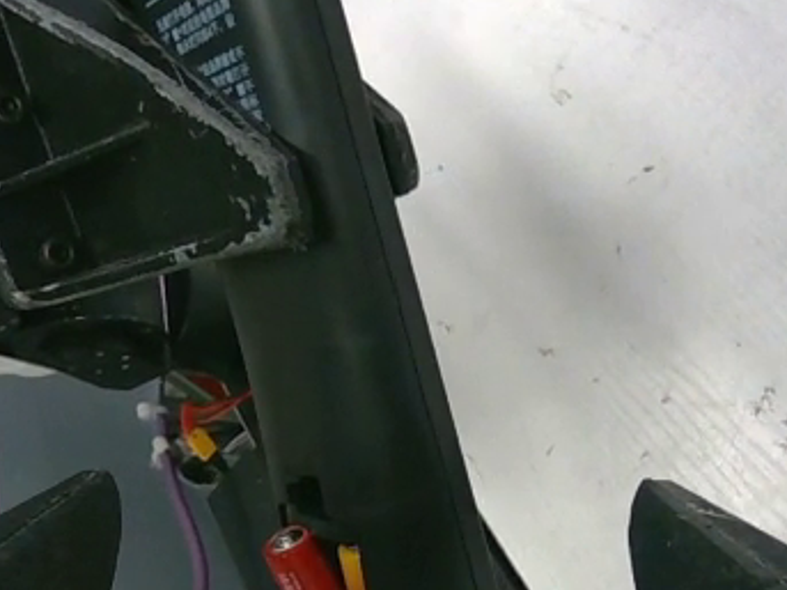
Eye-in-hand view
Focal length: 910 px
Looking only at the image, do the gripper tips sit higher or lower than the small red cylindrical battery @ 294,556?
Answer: higher
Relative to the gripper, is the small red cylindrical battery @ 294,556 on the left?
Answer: yes
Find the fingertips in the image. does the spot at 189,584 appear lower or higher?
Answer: lower
